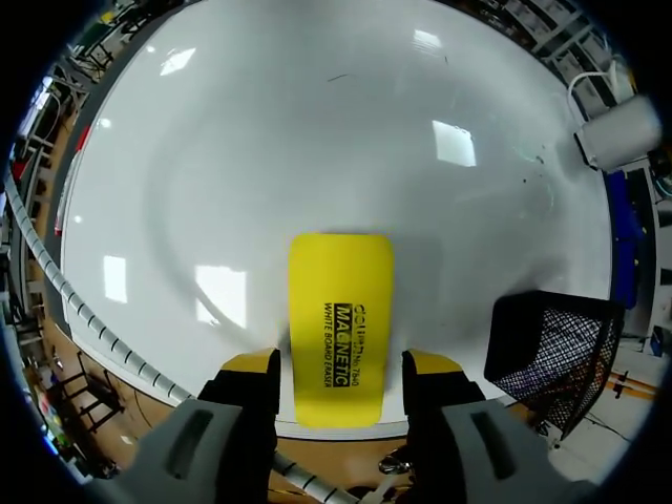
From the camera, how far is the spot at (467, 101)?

around 13.9 centimetres

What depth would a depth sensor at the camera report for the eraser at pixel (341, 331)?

around 10.1 centimetres

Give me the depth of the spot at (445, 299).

around 13.4 centimetres

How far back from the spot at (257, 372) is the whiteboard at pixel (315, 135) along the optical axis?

around 5.3 centimetres

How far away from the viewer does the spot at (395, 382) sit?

around 13.0 centimetres

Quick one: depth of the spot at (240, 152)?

around 12.3 centimetres

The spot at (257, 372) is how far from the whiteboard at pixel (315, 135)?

around 13.6 centimetres

